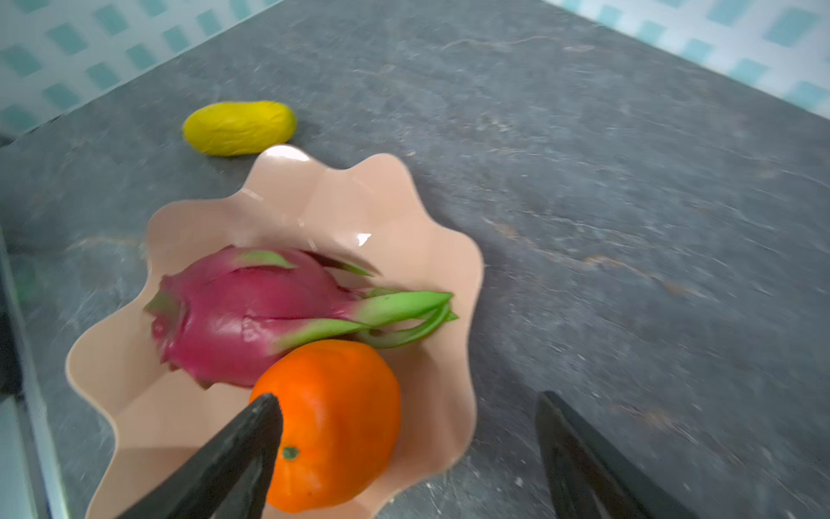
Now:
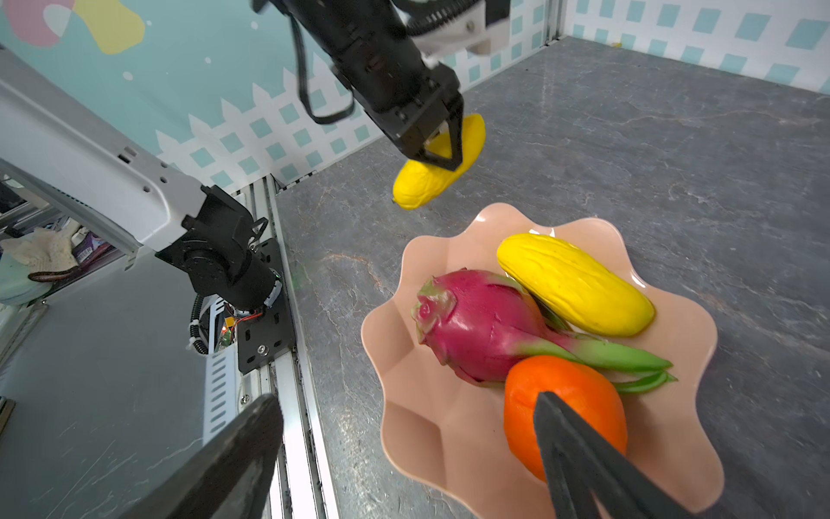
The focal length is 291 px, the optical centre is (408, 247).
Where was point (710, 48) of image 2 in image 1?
out of view
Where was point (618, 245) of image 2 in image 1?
[409, 186]
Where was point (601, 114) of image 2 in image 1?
[424, 37]
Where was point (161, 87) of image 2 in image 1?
out of view
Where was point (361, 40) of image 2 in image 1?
out of view
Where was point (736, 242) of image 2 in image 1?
[526, 169]
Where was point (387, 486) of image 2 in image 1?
out of view
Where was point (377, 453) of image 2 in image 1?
hidden
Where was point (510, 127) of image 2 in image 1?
[330, 50]
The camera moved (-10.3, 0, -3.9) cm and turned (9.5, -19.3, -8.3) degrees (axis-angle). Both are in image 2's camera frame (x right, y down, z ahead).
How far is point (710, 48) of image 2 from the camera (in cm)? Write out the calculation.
In image 1: out of view, so can't triangulate
Depth by eye ≈ 47.1 cm
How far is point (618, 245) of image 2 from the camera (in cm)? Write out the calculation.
In image 1: (409, 186)
Lens distortion: small
Without the rotation = (409, 186) rotated by (-9.5, 19.3, 8.3) degrees = (516, 241)
Disparity in x = 516 − 618 = -102 px
Pixels from centre = 516 − 408 = 108 px
Depth = (focal length × move right − pixels from centre × move ahead) / disparity = (291 × (-10.3) − 108 × (-3.9)) / (-102) = (-2997.3 − (-421.2)) / (-102) = -2576.1 / (-102) = 25.3 cm
